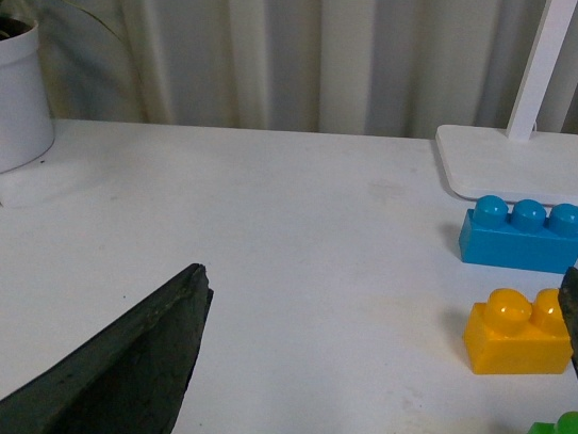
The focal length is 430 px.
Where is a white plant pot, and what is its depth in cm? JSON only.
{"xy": [27, 130], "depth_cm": 49.1}
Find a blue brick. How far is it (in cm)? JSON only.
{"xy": [526, 240], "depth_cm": 36.6}
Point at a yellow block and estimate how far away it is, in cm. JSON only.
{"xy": [514, 336], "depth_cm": 27.3}
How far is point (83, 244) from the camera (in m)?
0.394
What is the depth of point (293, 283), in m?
0.363
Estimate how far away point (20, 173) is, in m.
0.493
